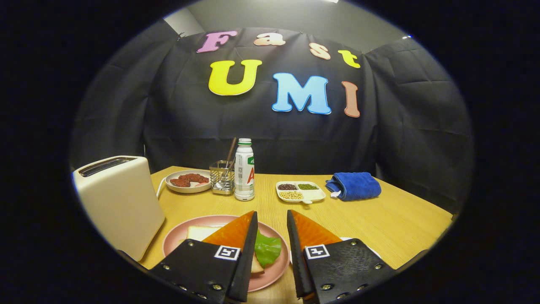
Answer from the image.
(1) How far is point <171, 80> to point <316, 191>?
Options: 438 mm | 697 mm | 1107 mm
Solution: 1107 mm
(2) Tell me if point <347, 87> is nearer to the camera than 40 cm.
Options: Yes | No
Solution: No
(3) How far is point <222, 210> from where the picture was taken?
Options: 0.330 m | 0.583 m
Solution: 0.330 m
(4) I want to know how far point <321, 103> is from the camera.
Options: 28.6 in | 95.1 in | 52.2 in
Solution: 28.6 in
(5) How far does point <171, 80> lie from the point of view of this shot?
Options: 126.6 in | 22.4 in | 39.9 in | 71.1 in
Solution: 22.4 in
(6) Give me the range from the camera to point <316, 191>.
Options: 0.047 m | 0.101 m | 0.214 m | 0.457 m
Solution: 0.457 m
